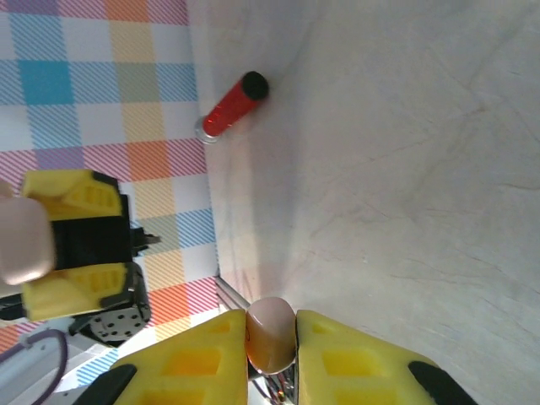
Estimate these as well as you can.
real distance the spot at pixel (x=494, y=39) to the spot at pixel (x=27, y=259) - 26 centimetres.
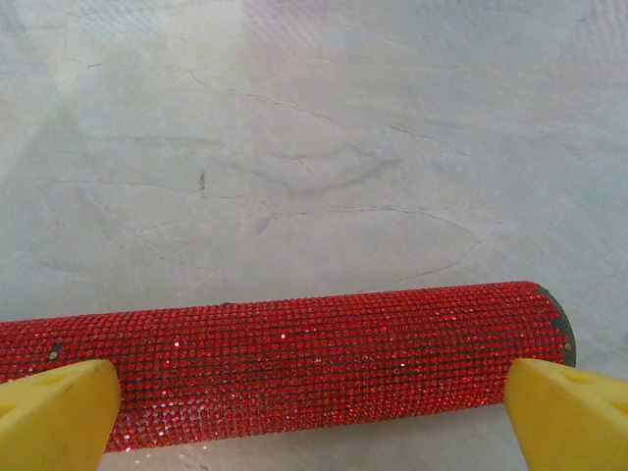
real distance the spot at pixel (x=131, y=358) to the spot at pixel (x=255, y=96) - 18 centimetres.
